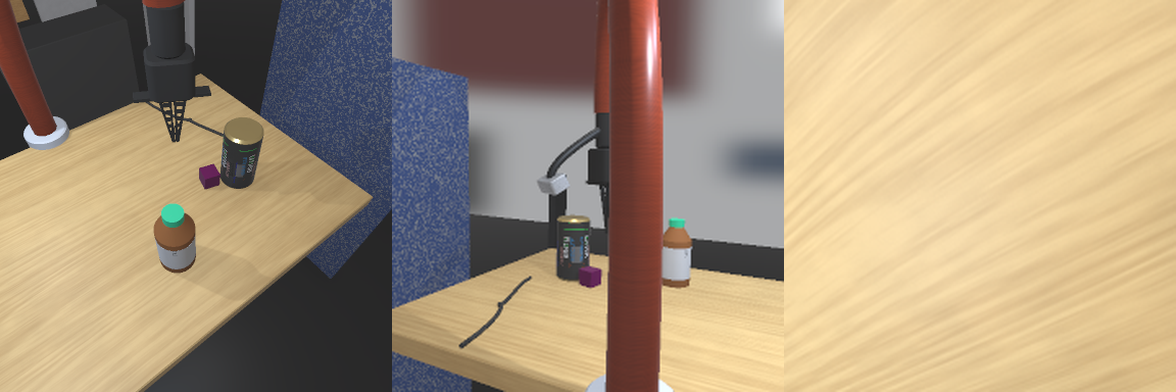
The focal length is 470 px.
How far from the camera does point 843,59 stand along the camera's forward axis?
20.6cm

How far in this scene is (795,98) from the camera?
22.2cm

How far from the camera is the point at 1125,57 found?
17.2 cm

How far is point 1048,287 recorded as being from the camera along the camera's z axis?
0.230m

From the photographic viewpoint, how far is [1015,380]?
268 millimetres

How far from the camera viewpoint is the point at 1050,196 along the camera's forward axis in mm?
207

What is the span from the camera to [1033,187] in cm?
20.8

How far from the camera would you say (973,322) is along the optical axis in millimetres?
254

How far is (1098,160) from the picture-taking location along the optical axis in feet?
0.636
